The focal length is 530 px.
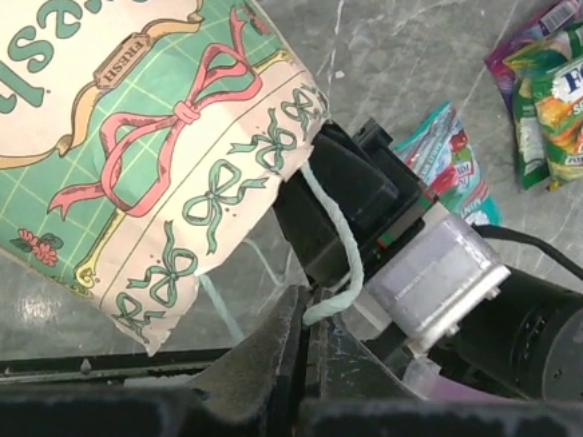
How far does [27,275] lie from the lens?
396 millimetres

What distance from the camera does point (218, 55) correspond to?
0.16 meters

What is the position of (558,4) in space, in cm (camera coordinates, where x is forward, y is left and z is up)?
(53.1, -28.0, 22.5)

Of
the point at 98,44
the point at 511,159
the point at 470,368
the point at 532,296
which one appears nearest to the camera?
the point at 98,44

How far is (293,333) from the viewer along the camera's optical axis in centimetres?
10.4

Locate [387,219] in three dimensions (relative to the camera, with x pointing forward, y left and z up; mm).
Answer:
(214, -40, -1)

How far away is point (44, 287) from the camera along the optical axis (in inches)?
15.83

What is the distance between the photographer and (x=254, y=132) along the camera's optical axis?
0.16m

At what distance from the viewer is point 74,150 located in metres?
0.16

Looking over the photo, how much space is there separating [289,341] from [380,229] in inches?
4.82

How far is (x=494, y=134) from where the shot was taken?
557mm

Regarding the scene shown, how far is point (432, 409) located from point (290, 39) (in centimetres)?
44.2

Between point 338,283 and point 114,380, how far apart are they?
0.953 ft

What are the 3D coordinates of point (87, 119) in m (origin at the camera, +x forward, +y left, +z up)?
(0.153, 0.057, 0.028)

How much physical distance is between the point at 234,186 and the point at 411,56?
1.259ft

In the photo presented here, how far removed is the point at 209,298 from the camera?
452 mm

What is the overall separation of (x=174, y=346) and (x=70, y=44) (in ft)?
1.14

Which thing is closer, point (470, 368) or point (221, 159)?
point (221, 159)

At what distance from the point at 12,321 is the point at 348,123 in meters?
0.32

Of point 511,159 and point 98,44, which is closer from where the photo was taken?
point 98,44

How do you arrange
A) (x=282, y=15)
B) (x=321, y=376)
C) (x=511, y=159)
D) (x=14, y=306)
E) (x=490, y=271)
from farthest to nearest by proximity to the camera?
(x=511, y=159), (x=282, y=15), (x=14, y=306), (x=490, y=271), (x=321, y=376)

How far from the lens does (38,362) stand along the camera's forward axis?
0.41 metres

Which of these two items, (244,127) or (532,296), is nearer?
(244,127)
